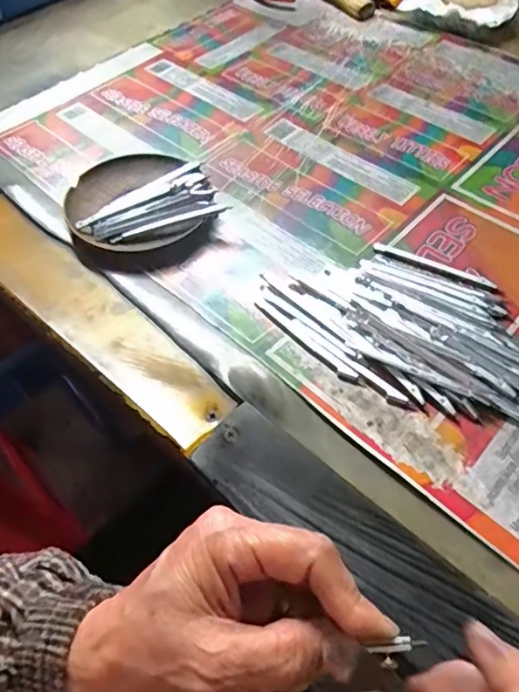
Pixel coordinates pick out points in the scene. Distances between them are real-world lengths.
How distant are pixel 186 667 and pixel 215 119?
0.446 meters

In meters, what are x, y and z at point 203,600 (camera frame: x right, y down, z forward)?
(-0.022, 0.096, 0.209)

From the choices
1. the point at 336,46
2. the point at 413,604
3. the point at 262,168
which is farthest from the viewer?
the point at 336,46

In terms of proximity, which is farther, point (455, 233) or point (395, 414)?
point (455, 233)

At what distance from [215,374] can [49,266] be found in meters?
0.165

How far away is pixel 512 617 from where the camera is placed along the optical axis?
25.9 cm

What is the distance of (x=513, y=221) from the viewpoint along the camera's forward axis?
418 millimetres

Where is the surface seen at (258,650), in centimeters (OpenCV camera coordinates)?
(-0.1, 11.1, 20.3)

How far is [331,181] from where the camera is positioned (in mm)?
449

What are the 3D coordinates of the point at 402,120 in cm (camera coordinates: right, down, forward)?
(13.6, -21.5, 49.8)

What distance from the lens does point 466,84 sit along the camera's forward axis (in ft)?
1.728

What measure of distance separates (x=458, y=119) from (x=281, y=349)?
30.7 cm

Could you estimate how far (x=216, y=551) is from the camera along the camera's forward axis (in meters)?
0.212

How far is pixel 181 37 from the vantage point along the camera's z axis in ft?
1.904

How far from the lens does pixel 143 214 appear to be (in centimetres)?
40.8

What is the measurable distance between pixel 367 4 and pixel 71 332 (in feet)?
1.680

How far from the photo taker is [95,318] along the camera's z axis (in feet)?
1.218

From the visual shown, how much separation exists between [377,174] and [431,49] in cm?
22.6

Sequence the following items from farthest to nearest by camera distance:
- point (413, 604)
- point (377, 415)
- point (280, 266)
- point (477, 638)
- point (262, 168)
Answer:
point (262, 168) > point (280, 266) > point (377, 415) > point (413, 604) > point (477, 638)

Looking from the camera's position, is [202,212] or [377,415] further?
[202,212]

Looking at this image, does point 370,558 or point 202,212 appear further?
point 202,212

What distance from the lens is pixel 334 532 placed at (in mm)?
282

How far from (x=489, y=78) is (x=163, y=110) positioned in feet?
1.085
